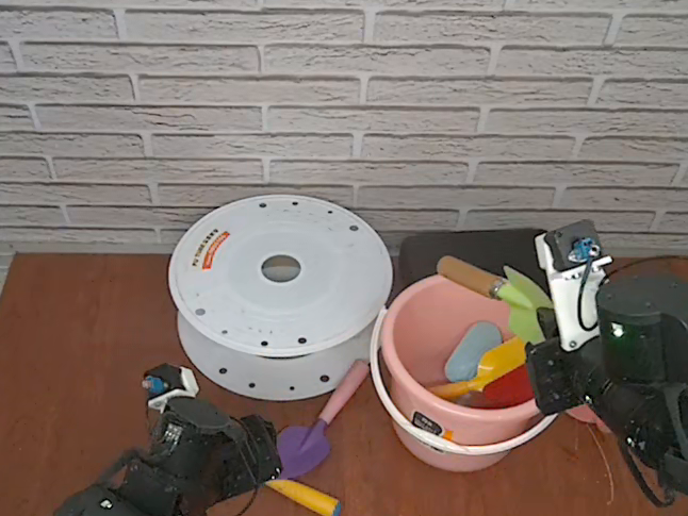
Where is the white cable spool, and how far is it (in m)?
(274, 299), 1.046 m
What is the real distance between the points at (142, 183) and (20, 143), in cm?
17.9
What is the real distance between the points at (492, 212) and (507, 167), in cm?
9.1
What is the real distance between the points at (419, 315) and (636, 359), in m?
0.453
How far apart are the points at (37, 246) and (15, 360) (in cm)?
23.8
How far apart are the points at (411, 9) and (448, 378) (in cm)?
46.7
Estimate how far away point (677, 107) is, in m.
1.063
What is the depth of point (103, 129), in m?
1.095
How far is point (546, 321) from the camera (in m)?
0.608
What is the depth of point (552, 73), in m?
1.023
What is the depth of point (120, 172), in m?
1.152
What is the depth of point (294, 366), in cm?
107.2
